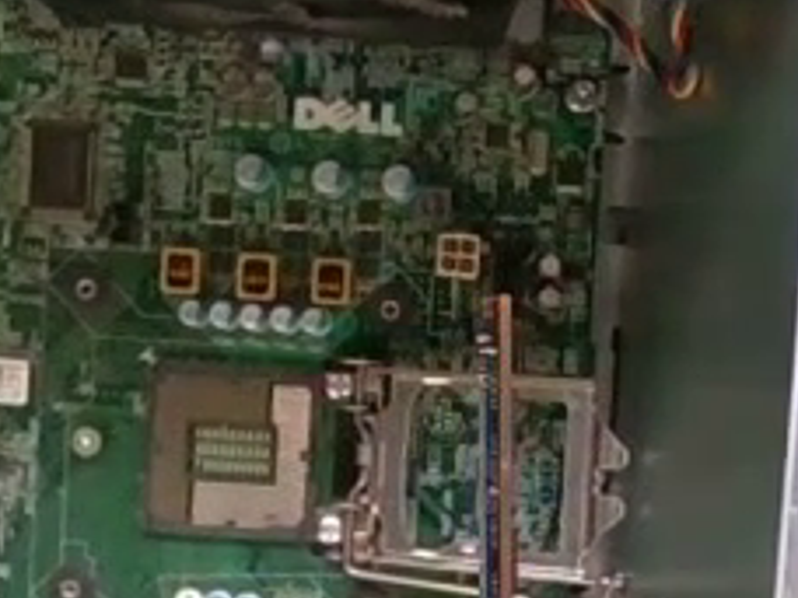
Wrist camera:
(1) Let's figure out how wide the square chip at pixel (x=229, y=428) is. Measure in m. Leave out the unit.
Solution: 0.040
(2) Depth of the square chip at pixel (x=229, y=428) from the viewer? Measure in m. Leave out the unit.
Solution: 0.343
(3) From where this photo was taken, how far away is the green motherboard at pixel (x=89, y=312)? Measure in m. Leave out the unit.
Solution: 0.341
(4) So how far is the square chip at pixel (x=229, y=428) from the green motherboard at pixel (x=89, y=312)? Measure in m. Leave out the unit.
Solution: 0.045
